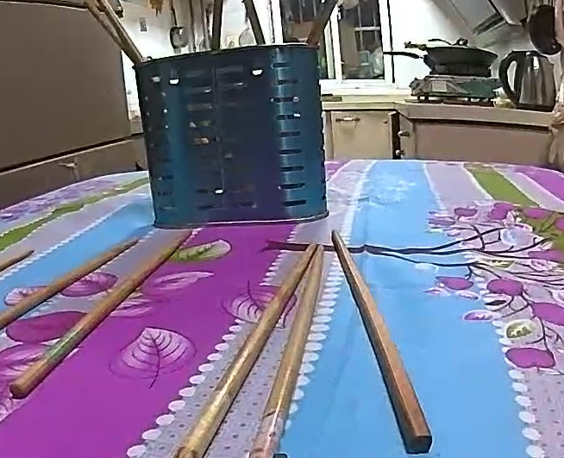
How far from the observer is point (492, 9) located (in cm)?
211.2

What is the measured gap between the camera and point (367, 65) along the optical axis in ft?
11.62

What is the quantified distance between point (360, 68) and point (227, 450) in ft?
11.99

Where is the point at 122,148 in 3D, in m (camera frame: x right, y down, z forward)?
(-0.405, -0.218, 1.332)

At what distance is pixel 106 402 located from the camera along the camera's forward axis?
0.566 feet

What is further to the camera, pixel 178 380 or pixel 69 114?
pixel 69 114

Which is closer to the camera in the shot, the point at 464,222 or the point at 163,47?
the point at 464,222

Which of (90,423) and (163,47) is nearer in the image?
(90,423)

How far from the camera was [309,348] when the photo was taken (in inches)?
8.12

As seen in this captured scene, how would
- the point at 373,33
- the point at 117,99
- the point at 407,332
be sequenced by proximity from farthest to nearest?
1. the point at 373,33
2. the point at 117,99
3. the point at 407,332

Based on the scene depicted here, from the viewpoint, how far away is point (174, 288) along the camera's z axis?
0.28 meters

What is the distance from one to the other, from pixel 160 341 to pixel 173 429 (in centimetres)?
6.9

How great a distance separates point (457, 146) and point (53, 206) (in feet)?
4.25

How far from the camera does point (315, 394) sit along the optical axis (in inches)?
6.76

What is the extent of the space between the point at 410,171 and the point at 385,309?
46.9 cm

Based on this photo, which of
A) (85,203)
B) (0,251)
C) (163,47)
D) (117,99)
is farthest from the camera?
(163,47)

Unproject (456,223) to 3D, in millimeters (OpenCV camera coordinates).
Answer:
(129, -7, 382)

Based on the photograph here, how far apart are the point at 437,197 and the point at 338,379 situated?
0.34 metres

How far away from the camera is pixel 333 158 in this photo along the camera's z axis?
3119 mm

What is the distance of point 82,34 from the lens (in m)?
1.14

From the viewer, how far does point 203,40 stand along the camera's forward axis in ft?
11.34

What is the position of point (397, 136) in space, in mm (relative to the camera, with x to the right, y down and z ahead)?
(646, -529, 2910)

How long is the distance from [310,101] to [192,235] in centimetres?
14.1
